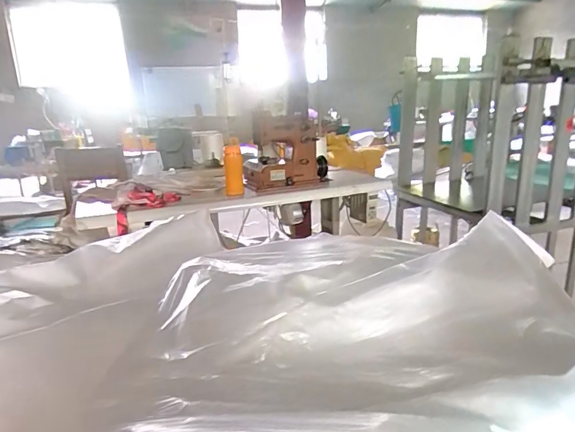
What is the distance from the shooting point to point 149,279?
667mm

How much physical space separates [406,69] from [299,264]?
1.628 metres

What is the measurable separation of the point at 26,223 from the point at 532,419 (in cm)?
257.9

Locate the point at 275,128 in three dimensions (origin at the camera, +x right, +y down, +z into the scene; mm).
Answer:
(-43, -325, 1507)

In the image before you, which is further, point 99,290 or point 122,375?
point 99,290

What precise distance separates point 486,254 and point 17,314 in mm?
658

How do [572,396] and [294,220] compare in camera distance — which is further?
[294,220]

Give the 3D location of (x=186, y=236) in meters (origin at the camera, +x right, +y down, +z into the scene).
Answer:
(-0.183, 0.037, 0.739)

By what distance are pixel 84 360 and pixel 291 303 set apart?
0.839 ft

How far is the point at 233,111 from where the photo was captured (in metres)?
2.098

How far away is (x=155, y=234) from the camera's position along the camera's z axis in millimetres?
722

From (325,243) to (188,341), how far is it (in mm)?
280

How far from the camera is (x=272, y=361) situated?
1.469 feet

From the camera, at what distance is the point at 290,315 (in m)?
0.471

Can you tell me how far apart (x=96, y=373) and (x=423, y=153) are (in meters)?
1.843

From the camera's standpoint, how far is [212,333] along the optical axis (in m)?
0.483

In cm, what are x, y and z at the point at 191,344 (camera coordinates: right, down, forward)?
(-11.3, 15.1, 48.1)

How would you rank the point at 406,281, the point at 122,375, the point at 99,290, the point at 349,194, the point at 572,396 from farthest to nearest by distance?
the point at 349,194 → the point at 99,290 → the point at 406,281 → the point at 122,375 → the point at 572,396

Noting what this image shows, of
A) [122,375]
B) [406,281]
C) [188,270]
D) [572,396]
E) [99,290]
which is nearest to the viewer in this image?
[572,396]

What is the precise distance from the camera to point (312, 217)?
179.3cm

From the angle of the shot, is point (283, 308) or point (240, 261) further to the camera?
point (240, 261)

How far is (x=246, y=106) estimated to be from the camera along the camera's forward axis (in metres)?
2.075

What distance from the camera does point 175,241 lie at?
2.404 feet
